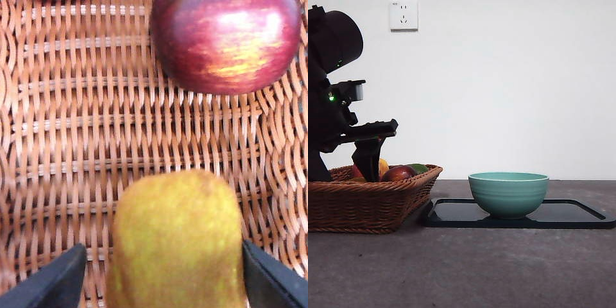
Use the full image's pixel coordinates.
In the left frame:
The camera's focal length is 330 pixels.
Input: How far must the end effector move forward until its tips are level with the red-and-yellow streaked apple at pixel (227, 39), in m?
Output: about 0.035 m
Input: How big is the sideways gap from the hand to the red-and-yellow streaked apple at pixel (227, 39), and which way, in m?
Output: 0.024 m right
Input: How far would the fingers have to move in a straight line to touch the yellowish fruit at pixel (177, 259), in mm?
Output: about 14 mm
